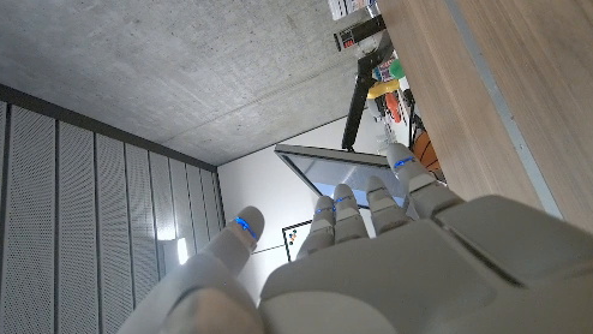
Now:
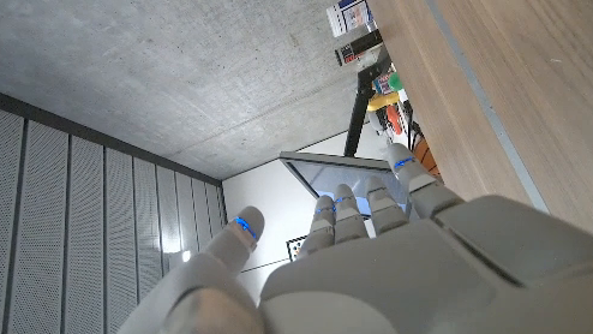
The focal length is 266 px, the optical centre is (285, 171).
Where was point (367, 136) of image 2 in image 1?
[366, 123]
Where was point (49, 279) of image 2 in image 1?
[40, 269]
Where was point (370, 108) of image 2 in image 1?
[369, 96]
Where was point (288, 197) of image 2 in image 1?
[285, 184]
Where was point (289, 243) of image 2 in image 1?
[285, 230]
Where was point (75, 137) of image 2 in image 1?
[62, 123]
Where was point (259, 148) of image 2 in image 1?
[256, 133]
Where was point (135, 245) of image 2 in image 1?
[128, 234]
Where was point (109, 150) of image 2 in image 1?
[99, 136]
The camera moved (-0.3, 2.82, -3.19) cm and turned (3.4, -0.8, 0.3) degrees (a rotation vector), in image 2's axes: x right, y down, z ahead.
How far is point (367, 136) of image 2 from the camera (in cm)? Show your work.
In image 1: (366, 123)
Lens distortion: small
Corrected for the turn = (366, 123) rotated by (-3.4, 0.8, -0.3) degrees = (369, 139)
Disparity in y = 139 - 136 = 3 px, too small to triangulate
Depth ~ 239.9 cm
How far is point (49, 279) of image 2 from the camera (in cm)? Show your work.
In image 1: (40, 269)
Lens distortion: small, but non-square pixels can throw off triangulation
Depth ~ 118.6 cm
